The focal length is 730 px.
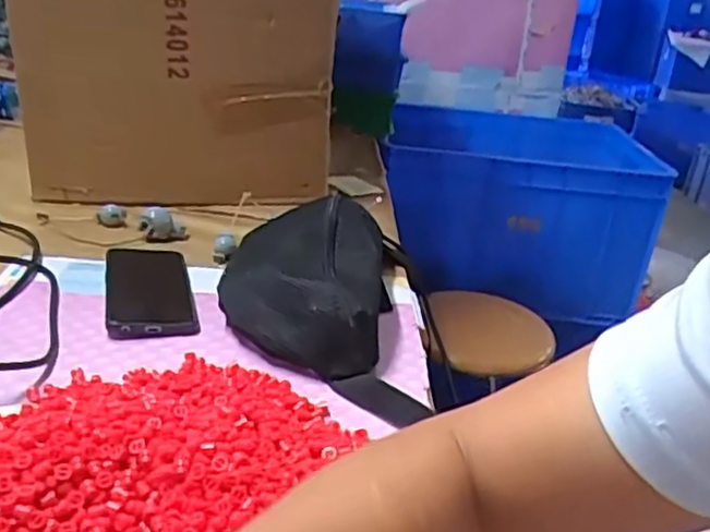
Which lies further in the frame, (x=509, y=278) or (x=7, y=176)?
(x=509, y=278)

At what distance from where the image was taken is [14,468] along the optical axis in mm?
420

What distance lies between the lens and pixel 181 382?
21.99 inches

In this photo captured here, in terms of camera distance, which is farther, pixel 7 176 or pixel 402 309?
pixel 7 176

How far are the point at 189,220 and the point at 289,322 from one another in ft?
1.213

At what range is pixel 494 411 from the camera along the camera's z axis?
32.4 cm

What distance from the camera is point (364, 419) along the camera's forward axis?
1.778 ft

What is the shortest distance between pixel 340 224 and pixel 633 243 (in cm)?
110.9

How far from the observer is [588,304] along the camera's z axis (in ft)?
5.338

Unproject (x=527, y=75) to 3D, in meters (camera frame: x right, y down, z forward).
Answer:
(0.544, -0.601, 2.296)

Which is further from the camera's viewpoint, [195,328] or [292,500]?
[195,328]

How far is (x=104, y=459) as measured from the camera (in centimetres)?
43.3

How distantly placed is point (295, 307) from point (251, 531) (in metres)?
0.367

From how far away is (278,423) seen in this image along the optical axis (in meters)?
0.497

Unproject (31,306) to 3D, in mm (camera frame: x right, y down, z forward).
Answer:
(-306, 39, 688)

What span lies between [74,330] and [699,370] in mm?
548

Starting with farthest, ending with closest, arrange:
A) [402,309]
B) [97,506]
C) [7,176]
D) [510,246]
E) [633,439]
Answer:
[510,246] → [7,176] → [402,309] → [97,506] → [633,439]

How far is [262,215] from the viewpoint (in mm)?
978

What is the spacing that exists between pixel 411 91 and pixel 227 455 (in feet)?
6.336

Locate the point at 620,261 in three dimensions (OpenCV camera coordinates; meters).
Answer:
(0.592, -0.011, 1.626)

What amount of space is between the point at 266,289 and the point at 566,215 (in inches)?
43.79

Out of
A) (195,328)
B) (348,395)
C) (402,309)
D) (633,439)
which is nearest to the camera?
(633,439)

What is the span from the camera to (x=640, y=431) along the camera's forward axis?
0.840 feet
